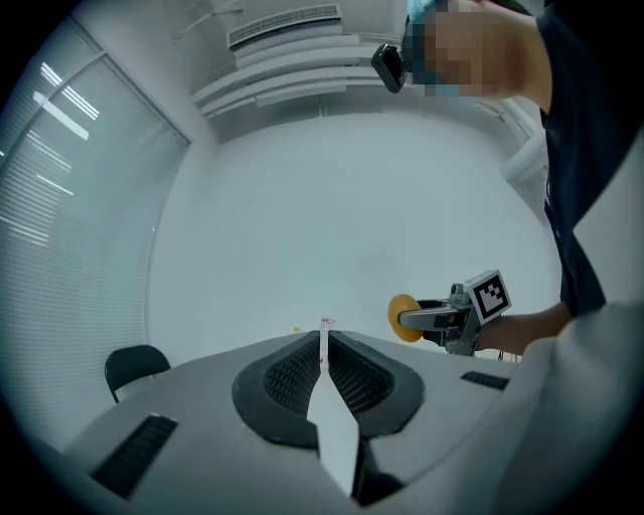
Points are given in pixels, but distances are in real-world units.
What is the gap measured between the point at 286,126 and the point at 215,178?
33.54 inches

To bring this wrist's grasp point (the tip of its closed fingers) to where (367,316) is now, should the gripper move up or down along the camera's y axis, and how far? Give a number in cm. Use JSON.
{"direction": "down", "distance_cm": 26.2}

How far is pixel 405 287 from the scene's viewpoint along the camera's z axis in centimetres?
76.3

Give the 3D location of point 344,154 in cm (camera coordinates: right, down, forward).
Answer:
(17.1, -78.1, 101.7)

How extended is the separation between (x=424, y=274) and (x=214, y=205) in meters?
1.602

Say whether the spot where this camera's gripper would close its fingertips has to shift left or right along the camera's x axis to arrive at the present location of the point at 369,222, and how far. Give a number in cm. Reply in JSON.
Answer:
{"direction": "right", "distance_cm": 27.7}

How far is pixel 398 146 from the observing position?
3.218ft

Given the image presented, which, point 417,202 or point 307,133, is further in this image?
point 307,133

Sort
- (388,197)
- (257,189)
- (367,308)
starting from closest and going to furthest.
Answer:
(367,308) → (388,197) → (257,189)

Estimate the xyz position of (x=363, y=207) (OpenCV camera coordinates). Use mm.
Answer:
(258, -308, 900)

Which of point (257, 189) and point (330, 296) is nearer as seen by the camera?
point (330, 296)

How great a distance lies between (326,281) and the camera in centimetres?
83.2

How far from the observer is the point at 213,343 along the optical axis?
32.50 inches

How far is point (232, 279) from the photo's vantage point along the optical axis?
0.914m

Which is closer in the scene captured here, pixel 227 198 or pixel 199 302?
pixel 199 302

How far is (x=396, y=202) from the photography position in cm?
87.8

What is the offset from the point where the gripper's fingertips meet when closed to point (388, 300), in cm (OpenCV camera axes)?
(34.9, 17.8, 64.6)

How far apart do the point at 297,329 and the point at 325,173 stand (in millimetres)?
1031

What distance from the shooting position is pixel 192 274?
3.178 ft

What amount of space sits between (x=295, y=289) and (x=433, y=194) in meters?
1.097

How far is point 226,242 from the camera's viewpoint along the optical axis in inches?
38.69

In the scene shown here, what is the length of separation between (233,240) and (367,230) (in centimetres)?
89.6

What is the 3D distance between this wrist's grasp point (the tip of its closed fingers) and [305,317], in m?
0.752

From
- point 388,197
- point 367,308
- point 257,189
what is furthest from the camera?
point 257,189

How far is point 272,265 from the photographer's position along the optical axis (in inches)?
35.37

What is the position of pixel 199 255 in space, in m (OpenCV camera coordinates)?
(-0.951, -0.008, 0.994)

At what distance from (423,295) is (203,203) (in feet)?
5.896
